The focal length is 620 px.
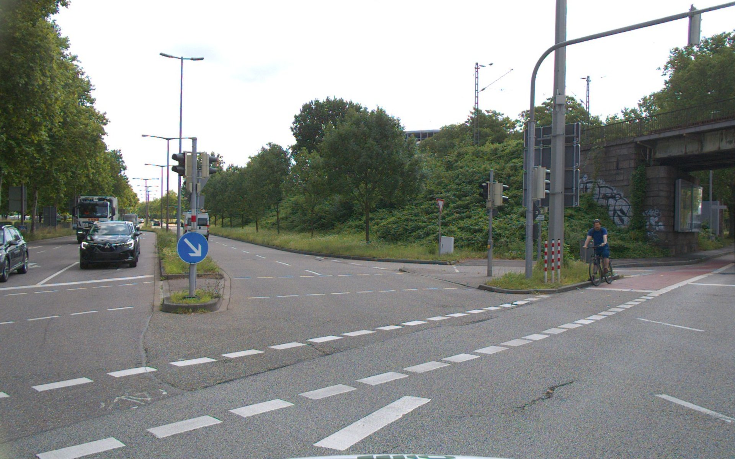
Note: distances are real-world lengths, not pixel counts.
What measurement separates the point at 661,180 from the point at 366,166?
16.7m

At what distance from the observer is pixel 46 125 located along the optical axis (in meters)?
37.0

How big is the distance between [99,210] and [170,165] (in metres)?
19.3

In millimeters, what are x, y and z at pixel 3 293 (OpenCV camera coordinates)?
(-8575, 1501, 14308)

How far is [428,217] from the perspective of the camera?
4065cm

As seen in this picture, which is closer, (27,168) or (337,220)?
(27,168)

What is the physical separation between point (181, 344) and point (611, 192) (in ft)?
111

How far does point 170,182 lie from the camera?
66484mm

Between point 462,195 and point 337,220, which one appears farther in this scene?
point 337,220

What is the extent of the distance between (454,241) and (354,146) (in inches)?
329

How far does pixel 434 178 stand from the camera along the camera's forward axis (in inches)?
1863

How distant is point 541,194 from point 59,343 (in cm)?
1686

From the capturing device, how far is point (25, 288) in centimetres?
1535

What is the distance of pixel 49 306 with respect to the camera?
40.0ft

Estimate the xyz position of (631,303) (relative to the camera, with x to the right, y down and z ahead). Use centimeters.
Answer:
(557, 159, 1331)

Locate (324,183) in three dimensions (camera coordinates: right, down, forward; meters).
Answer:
(-3.16, -2.60, 39.72)

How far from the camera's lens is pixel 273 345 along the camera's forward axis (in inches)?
322

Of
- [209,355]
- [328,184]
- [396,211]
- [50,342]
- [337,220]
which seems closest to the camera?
[209,355]

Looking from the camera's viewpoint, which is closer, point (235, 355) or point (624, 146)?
point (235, 355)

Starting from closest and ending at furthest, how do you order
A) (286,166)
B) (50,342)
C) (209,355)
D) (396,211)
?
(209,355) < (50,342) < (396,211) < (286,166)

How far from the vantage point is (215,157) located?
639 inches

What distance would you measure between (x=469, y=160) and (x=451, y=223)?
35.0 feet

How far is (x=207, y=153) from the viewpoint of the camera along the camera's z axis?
16.2 m
